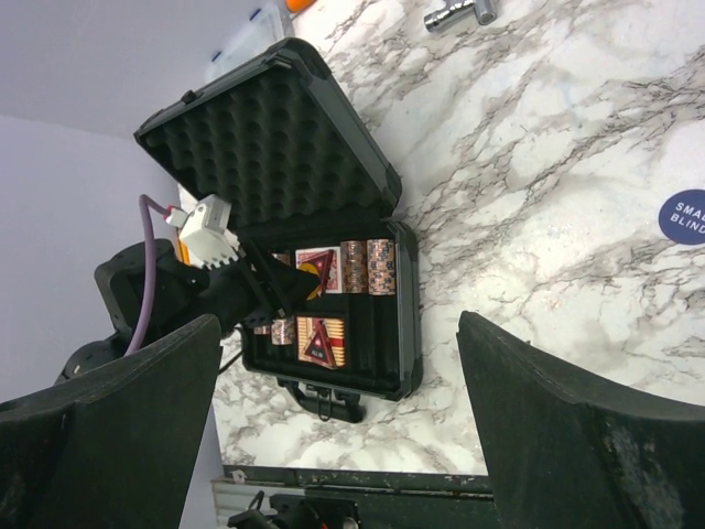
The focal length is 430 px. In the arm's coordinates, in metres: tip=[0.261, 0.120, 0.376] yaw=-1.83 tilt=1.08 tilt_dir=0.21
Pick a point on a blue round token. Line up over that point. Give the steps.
Blue round token: pixel (681, 217)
Where the gripper would land: (592, 295)
Offset right in the image ≈ 0.074 m
Offset up in the image ≈ 0.068 m
Image right, in the arm's axes = (cos(yaw), sin(yaw)) = (cos(-1.83), sin(-1.83)) = (-0.256, -0.967)
Image up, in the arm's axes = (-sin(yaw), cos(yaw)) = (0.967, -0.256)
Move = offset right × image right + offset up × image up = 0.074 × (-0.256, -0.967) + 0.068 × (0.967, -0.256) = (0.047, -0.089) m
Target = tip + move = (0.261, 0.120) + (0.047, -0.089) = (0.308, 0.031) m
Length of the move = √(0.047² + (-0.089)²) = 0.101 m
Already lined up (within 0.02 m)? 0.101 ≥ 0.02, so no
